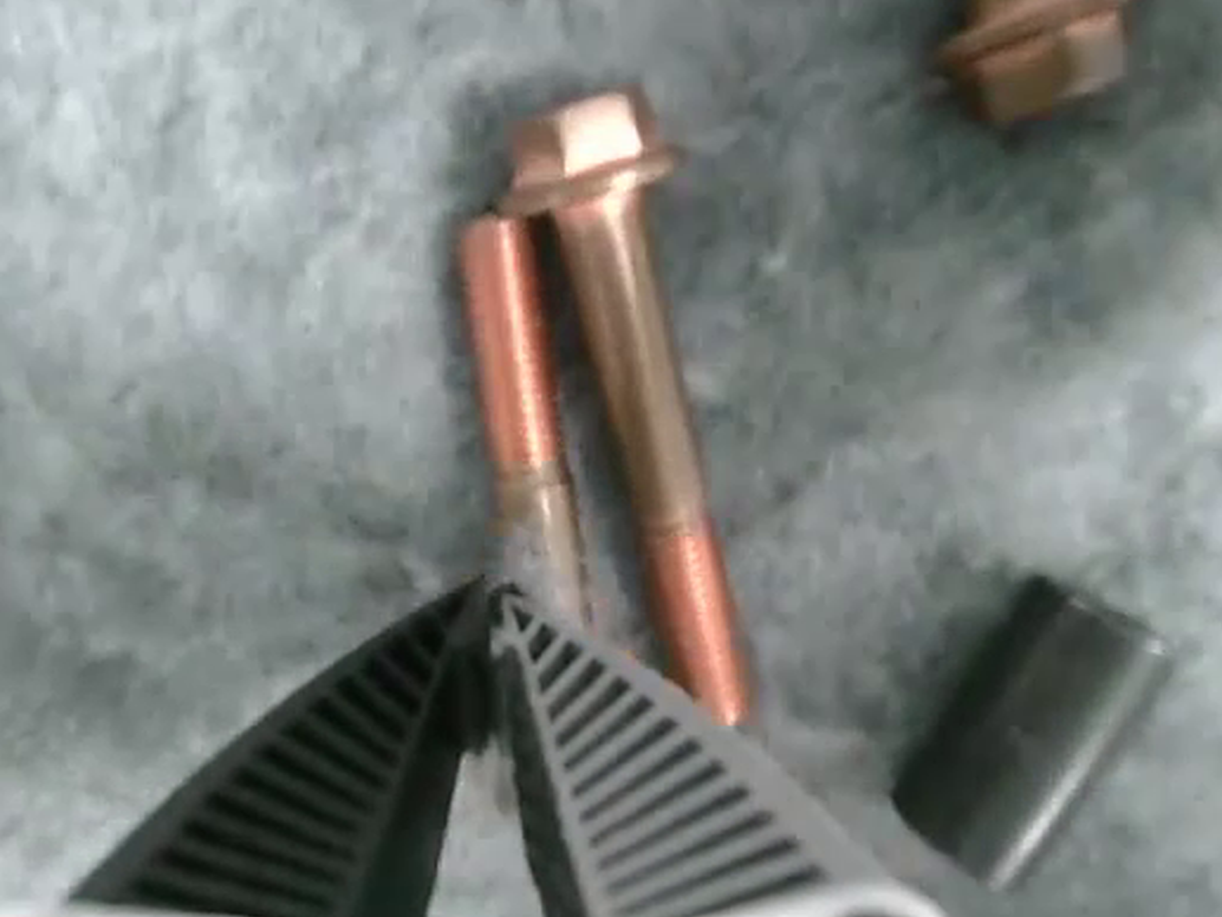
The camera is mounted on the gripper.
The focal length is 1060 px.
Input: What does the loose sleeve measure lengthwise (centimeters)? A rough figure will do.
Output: about 3 cm
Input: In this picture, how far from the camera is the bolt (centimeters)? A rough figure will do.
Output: about 12 cm
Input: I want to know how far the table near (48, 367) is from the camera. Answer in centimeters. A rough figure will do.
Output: about 12 cm
